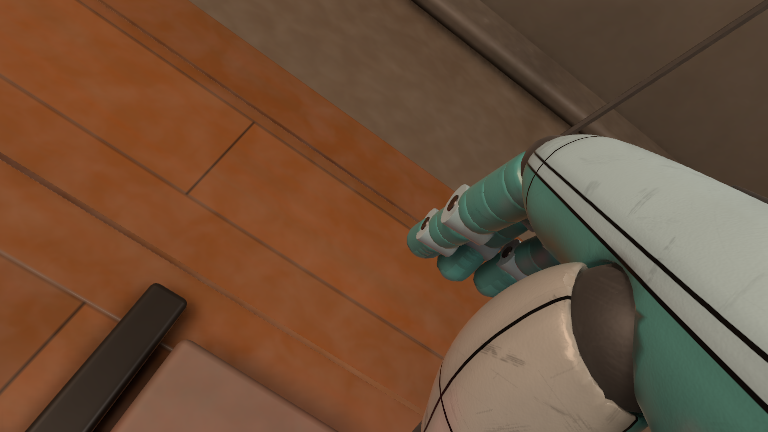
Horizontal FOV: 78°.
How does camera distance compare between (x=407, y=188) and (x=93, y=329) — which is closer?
(x=93, y=329)

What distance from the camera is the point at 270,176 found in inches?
21.75

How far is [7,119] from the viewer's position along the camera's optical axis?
43.6cm

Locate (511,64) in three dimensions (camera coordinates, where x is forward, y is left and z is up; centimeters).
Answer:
(106.9, -28.8, 34.3)

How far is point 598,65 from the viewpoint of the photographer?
3.945ft

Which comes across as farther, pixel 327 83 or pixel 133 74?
pixel 327 83

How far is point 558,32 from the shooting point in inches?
46.45

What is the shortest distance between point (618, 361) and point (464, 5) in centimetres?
111.6

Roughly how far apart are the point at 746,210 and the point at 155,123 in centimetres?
54.2

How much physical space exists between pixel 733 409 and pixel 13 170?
0.519 meters

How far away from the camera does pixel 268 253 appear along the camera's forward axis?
1.642 feet

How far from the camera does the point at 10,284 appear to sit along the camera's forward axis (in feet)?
1.226

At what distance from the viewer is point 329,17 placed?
2.851 ft

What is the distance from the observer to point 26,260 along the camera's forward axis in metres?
0.387

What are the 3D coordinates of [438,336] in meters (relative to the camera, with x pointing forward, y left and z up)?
(0.557, -0.064, -0.142)

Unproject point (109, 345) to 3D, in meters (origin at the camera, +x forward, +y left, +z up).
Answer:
(0.369, 0.214, -0.101)

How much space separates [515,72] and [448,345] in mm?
742

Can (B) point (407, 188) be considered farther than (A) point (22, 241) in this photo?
Yes

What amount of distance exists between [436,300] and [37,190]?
0.426m

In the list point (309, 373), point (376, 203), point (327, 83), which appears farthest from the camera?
point (327, 83)

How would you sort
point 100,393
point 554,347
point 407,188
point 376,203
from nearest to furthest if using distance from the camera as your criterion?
point 554,347
point 100,393
point 376,203
point 407,188

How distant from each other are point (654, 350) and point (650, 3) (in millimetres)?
1258

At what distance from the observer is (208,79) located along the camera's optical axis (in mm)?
579
